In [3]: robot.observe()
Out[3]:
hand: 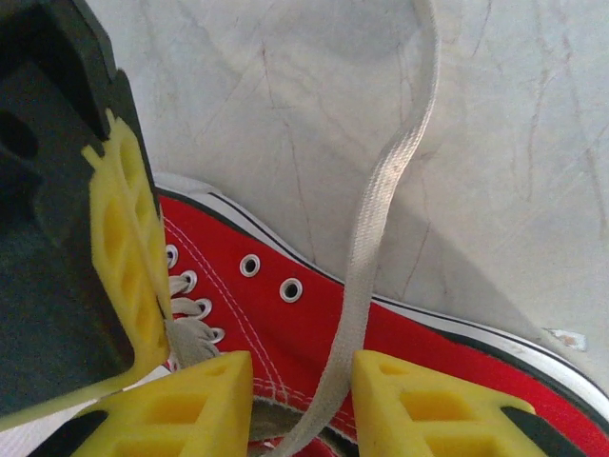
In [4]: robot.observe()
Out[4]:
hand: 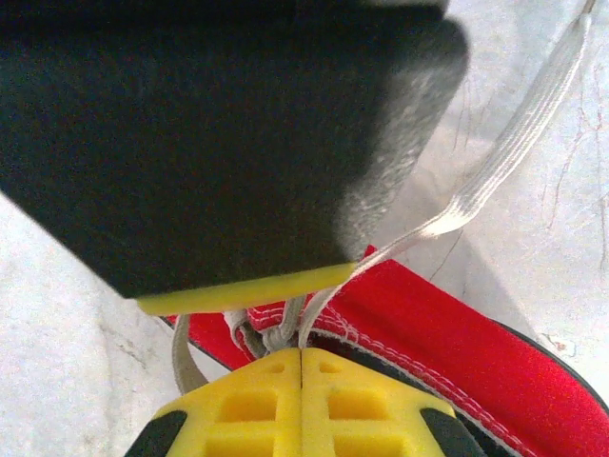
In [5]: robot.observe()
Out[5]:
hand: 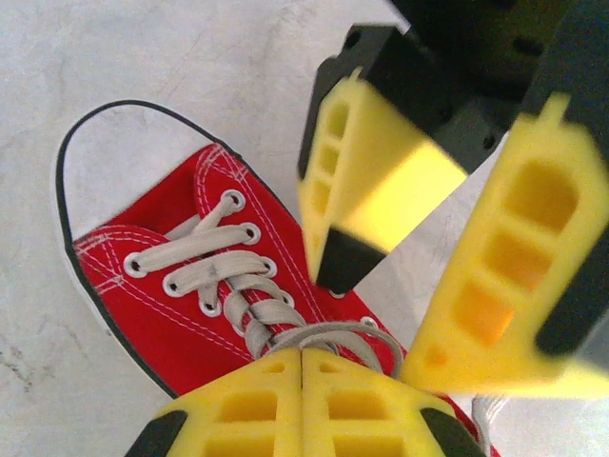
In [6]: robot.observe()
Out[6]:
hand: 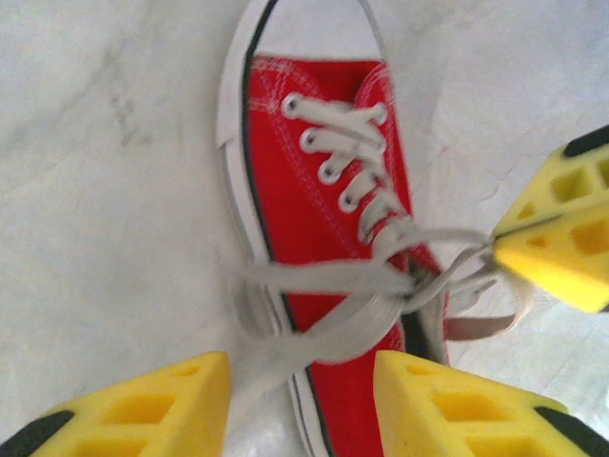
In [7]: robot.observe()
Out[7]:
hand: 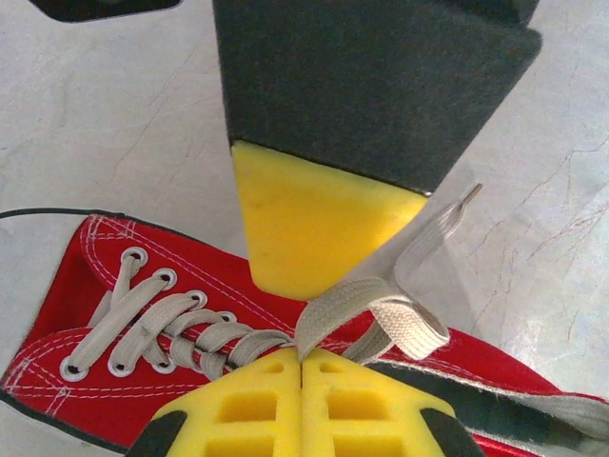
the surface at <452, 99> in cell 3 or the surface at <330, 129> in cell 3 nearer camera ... surface at <452, 99> in cell 3
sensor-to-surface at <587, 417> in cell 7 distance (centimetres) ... 11.0
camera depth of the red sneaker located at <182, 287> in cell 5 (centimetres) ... 13.6
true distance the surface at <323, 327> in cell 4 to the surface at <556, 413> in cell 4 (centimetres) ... 6.6
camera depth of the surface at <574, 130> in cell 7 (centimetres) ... 23.4
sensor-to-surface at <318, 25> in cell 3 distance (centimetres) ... 15.3
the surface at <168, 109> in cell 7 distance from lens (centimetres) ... 22.3
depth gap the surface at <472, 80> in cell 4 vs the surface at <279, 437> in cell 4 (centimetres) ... 10.6
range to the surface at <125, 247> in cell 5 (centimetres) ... 14.1
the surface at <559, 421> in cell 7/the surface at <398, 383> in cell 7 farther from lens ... surface at <559, 421> in cell 7
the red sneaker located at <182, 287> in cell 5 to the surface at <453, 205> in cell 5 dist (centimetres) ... 15.5
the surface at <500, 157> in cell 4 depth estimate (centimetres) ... 15.2
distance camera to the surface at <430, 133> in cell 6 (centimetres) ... 24.7
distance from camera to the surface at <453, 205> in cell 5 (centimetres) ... 21.2
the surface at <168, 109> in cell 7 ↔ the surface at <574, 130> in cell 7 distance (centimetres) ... 25.3
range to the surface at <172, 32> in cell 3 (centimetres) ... 20.0
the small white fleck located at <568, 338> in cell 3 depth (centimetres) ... 11.4
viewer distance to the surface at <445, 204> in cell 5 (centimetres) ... 21.2
